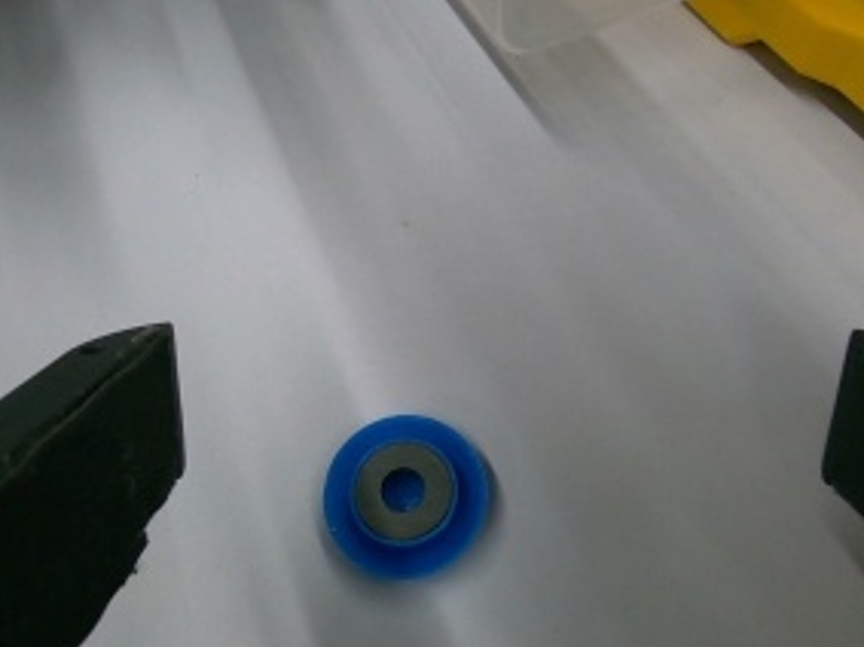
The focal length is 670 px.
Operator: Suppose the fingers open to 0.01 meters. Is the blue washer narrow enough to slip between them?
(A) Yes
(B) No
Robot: (B)
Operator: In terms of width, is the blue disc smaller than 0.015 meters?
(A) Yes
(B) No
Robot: (B)
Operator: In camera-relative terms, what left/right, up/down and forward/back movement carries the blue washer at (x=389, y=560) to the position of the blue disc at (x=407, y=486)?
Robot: right by 0.003 meters, up by 0.010 meters and forward by 0.008 meters
